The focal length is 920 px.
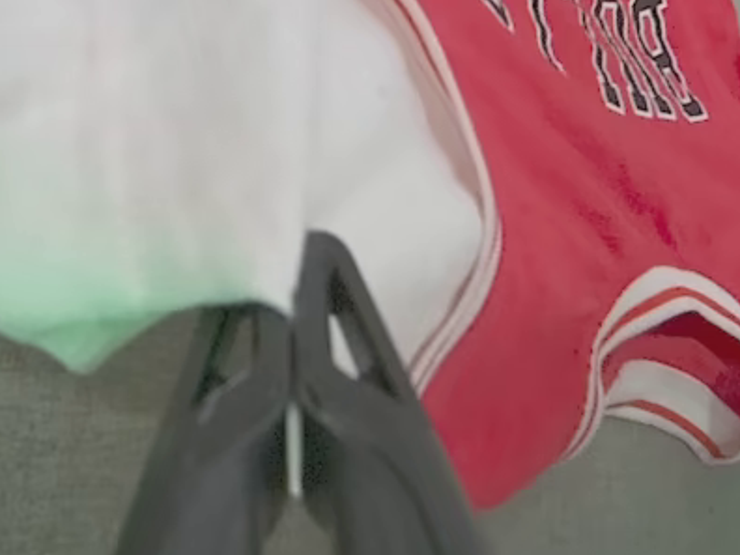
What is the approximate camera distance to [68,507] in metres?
0.182

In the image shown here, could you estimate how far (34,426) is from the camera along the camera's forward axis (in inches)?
6.96

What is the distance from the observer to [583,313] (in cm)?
25.7

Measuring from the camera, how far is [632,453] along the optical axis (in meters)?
0.342

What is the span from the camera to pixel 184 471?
0.077m

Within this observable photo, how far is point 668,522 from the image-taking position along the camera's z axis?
0.353m

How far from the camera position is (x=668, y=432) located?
34.4cm

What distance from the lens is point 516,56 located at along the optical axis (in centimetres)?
28.5
